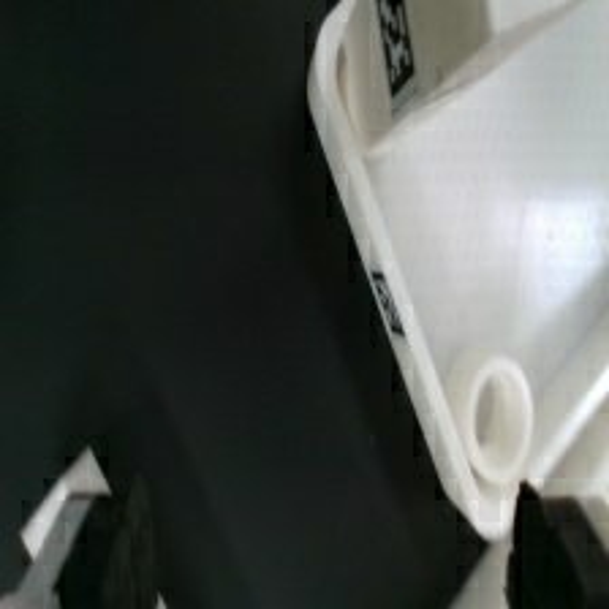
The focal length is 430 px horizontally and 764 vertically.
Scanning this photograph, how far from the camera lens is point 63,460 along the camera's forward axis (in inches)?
7.93

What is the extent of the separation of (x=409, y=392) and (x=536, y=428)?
6.3cm

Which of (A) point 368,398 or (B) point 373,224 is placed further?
(A) point 368,398

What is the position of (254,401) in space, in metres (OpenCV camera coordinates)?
(-0.027, 0.028, 0.211)

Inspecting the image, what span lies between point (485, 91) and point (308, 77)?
0.091m

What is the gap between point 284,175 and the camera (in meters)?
0.209

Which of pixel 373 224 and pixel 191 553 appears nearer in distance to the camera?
pixel 373 224

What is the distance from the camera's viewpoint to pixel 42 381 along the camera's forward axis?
19.9cm

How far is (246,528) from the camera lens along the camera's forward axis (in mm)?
213

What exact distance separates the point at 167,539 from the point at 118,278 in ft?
0.243

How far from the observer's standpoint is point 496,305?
22.4 cm

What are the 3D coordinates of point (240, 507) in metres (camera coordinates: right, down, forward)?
(-0.034, 0.058, 0.212)

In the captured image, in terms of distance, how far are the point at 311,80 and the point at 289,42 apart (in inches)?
0.75

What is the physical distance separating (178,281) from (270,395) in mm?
54

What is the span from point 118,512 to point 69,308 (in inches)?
5.73

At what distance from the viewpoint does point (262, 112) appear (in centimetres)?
20.7

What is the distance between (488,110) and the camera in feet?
0.721

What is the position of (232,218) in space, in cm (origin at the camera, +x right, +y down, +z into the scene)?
(-3.7, -2.2, 20.7)

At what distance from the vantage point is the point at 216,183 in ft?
0.674

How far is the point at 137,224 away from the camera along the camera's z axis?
0.663 feet
